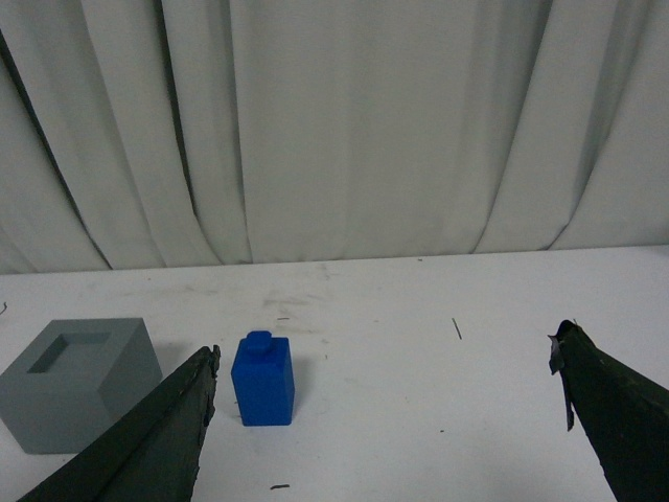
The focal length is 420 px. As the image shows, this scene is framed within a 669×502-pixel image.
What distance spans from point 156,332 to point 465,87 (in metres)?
0.462

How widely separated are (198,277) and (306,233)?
0.563ft

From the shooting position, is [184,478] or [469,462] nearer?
[184,478]

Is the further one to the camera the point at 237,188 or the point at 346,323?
the point at 237,188

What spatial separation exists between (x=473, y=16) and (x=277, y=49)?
0.205 metres

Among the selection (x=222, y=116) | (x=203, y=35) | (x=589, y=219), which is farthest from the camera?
(x=589, y=219)

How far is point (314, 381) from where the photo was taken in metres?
0.428

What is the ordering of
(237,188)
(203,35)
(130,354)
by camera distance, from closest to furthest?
1. (130,354)
2. (203,35)
3. (237,188)

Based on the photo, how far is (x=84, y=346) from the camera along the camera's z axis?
1.262 ft

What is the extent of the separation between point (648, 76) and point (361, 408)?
48.4 centimetres

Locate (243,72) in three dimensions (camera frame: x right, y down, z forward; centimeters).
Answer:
(-10.0, -19.9, 45.0)

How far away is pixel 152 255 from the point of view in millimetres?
612

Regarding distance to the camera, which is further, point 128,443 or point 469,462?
point 469,462

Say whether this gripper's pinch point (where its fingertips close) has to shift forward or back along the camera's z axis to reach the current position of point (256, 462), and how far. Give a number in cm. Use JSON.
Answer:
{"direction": "forward", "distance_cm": 25.1}

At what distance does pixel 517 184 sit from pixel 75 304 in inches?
23.98

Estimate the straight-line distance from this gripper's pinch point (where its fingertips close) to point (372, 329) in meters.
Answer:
0.400

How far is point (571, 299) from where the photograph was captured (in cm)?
53.1

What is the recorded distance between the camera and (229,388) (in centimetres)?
42.2

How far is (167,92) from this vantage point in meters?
0.465

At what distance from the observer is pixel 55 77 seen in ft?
1.465

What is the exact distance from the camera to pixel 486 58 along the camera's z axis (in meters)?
0.453

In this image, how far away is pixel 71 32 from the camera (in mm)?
429

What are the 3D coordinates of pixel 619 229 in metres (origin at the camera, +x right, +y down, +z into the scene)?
(0.420, -0.039, 0.609)

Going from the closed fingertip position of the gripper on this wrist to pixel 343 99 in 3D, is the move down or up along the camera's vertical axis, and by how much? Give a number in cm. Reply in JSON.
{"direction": "up", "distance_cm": 20.1}

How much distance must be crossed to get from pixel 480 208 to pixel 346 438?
0.358m

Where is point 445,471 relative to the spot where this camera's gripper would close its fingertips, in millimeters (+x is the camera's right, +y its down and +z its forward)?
(83, 155, 240)

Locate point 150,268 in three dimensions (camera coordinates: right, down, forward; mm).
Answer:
(-281, 19, 629)
